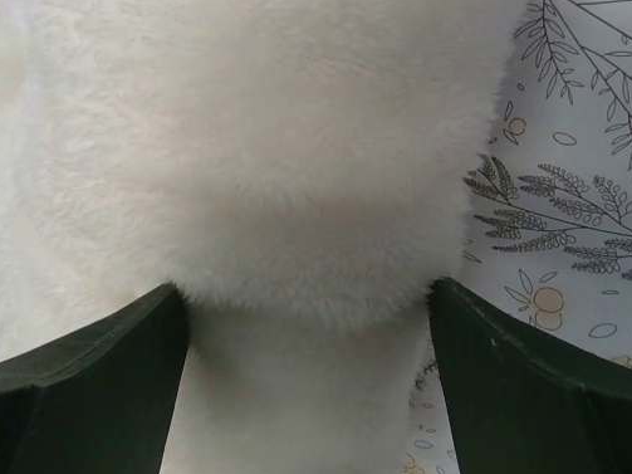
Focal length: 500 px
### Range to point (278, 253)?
12.7 centimetres or so.

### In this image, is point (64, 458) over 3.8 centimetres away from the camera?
Yes.

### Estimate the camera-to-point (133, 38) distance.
Estimated at 12.9 centimetres.

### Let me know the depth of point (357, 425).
The depth is 14.7 centimetres.

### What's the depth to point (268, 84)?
It's roughly 12.1 centimetres from the lens.

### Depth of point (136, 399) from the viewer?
Its depth is about 10.2 centimetres.

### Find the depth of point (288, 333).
I'd say 13.3 centimetres.

